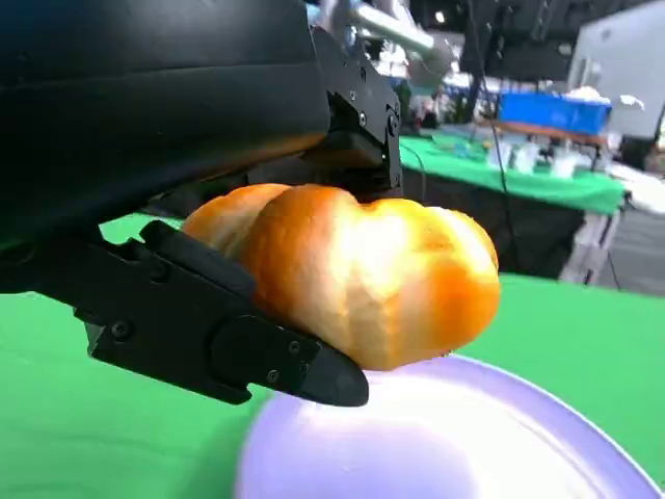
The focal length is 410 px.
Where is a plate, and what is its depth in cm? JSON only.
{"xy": [458, 437], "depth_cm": 23.1}
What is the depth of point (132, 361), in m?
0.077
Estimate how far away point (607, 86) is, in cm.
135.4
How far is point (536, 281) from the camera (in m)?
0.504
